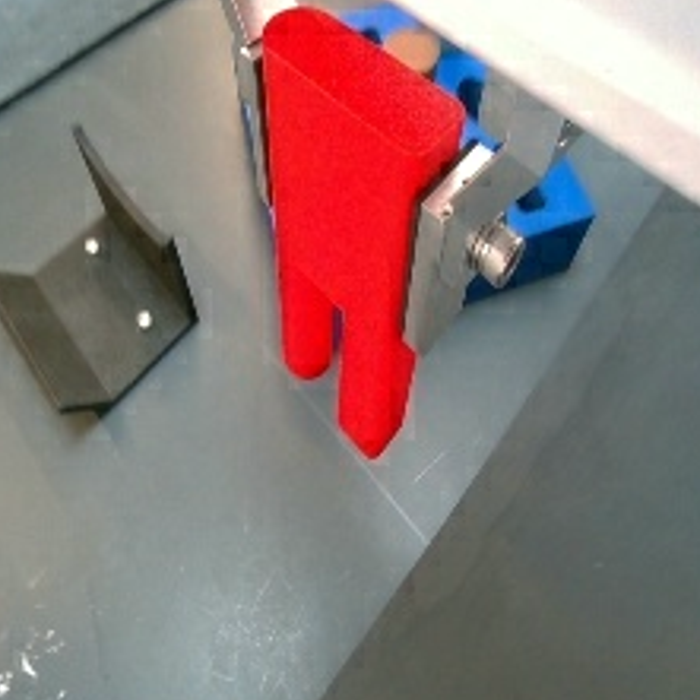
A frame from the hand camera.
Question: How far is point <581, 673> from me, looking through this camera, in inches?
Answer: 8.2 inches

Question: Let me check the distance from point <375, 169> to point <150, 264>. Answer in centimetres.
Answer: 31.2 centimetres

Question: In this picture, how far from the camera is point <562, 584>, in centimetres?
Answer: 24.0 centimetres

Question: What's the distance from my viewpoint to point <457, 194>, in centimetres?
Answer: 10.0 centimetres

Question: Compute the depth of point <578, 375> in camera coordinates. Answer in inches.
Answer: 13.3 inches

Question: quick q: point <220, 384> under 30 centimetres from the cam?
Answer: No

